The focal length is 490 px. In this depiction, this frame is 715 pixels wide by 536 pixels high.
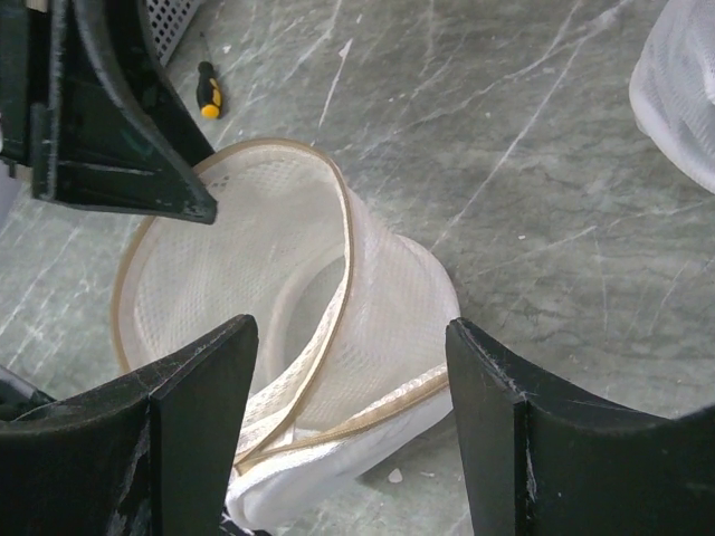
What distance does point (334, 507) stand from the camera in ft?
1.096

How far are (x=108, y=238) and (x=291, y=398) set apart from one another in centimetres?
44.9

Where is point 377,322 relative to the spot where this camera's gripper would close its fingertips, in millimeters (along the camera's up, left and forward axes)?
(-6, -11, 68)

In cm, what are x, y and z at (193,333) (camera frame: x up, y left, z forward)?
(-4.2, 10.5, 31.2)

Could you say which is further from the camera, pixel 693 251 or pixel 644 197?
pixel 644 197

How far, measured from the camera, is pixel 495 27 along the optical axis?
1.308 ft

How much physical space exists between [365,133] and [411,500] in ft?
0.968

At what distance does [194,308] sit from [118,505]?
0.253 meters

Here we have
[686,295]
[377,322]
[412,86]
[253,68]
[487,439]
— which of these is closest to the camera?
[487,439]

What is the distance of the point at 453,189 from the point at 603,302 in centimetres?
13.6

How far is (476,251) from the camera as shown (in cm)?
34.4

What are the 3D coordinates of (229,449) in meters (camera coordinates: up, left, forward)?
(-0.046, 0.032, 0.123)

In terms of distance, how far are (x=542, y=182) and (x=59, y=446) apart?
335mm

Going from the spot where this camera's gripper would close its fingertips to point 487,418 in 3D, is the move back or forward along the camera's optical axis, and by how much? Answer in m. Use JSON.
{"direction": "back", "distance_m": 0.053}

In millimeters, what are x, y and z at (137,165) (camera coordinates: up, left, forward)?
(52, 111, 246)

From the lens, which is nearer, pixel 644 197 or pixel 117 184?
pixel 117 184

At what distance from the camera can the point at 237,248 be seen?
12.46 inches

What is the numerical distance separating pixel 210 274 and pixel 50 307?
37.4 centimetres

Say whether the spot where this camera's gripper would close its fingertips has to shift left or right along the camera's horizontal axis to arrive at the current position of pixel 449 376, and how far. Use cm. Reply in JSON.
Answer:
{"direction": "right", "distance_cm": 2.9}

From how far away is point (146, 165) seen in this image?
0.247m

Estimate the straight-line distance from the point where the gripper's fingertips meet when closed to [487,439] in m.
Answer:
0.062

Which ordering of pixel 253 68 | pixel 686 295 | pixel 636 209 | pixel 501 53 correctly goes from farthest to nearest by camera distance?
pixel 253 68, pixel 501 53, pixel 636 209, pixel 686 295

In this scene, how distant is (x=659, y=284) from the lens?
0.282 meters

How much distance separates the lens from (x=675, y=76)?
0.224 meters

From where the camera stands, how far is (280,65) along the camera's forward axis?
51.5 centimetres

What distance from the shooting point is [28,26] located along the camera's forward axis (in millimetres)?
204

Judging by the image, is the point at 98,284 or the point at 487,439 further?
the point at 98,284
